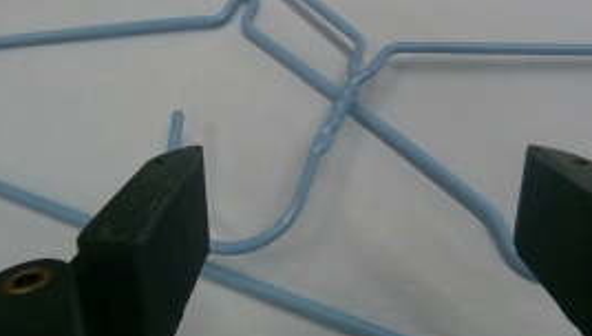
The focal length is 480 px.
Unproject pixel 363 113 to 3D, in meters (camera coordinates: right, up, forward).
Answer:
(0.026, 0.021, 0.183)

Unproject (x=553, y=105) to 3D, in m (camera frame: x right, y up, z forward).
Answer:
(0.097, 0.024, 0.175)

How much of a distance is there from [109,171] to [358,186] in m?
0.095

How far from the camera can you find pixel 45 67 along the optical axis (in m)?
0.213

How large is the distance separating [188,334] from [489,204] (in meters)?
0.109

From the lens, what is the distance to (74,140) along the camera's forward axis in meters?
0.195

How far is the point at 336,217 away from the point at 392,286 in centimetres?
3.0

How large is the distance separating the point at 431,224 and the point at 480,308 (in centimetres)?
3.0

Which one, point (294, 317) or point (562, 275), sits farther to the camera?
point (294, 317)

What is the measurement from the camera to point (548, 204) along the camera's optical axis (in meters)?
0.091

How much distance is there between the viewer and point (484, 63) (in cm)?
18.6

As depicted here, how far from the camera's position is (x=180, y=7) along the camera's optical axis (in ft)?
0.716

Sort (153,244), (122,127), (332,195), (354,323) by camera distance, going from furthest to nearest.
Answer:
(122,127) > (332,195) > (354,323) > (153,244)

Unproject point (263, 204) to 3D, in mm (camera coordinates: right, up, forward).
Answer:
(-11, -13, 173)

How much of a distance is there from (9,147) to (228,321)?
117mm

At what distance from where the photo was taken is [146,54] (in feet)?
0.685

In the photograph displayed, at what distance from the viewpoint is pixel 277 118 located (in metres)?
0.187

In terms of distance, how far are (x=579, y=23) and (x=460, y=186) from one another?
90mm

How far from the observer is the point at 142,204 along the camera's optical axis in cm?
7.6

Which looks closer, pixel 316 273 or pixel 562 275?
pixel 562 275

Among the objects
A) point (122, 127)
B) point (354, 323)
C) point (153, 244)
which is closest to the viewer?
point (153, 244)

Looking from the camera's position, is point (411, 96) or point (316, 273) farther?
point (411, 96)

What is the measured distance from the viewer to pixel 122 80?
0.672 feet
